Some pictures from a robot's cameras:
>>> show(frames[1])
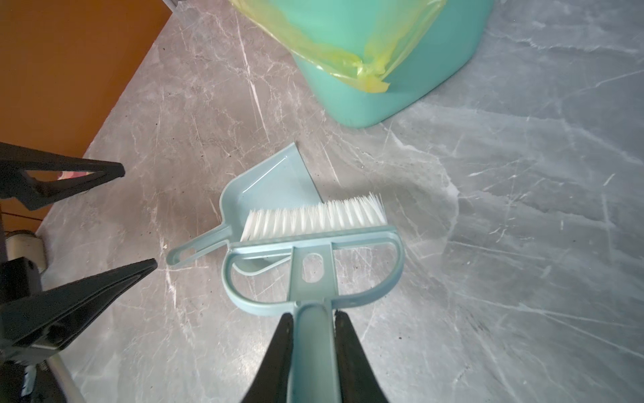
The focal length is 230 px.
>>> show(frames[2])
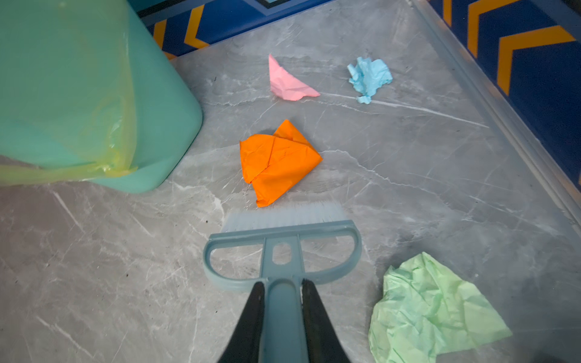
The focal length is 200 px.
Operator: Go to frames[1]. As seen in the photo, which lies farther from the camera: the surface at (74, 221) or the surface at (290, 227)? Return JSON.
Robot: {"estimate": "surface at (74, 221)"}
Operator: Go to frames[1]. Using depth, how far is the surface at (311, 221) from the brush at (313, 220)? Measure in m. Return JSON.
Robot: {"estimate_m": 0.002}
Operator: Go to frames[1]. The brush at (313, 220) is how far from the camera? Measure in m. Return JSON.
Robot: {"estimate_m": 0.148}
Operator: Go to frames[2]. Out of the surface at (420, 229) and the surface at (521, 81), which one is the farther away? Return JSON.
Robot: {"estimate": "surface at (521, 81)"}
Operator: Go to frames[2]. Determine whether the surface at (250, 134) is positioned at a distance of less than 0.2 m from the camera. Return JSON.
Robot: {"estimate": false}
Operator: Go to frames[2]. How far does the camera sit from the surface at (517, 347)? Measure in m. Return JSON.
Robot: {"estimate_m": 0.187}
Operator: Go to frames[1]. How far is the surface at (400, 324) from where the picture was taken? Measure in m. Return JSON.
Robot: {"estimate_m": 0.193}
